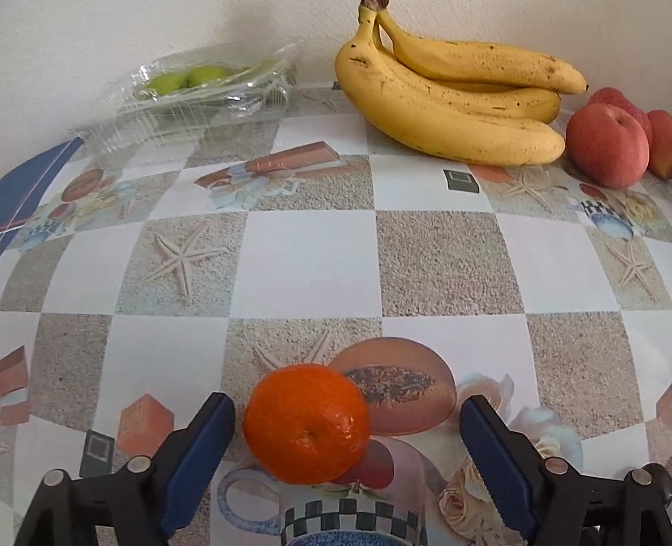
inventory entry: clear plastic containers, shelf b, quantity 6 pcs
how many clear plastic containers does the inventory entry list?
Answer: the entry lists 6 pcs.
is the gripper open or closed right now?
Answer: it's open
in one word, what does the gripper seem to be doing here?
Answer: grasping
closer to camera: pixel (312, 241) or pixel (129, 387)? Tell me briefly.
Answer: The nearer one is pixel (129, 387).
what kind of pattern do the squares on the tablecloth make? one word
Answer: checkered
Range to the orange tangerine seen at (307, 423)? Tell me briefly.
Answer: The depth is 0.083m.
